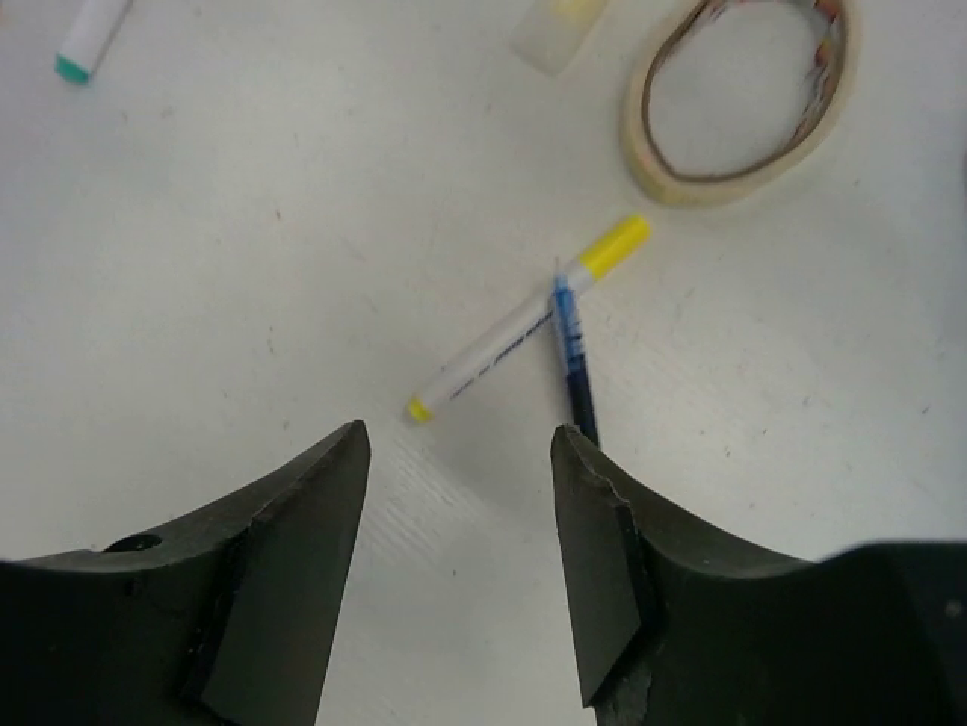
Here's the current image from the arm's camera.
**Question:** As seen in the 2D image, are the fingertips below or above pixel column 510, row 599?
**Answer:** Above.

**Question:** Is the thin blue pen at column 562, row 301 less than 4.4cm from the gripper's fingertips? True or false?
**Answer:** False.

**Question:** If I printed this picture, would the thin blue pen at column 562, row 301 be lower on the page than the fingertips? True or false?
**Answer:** False.

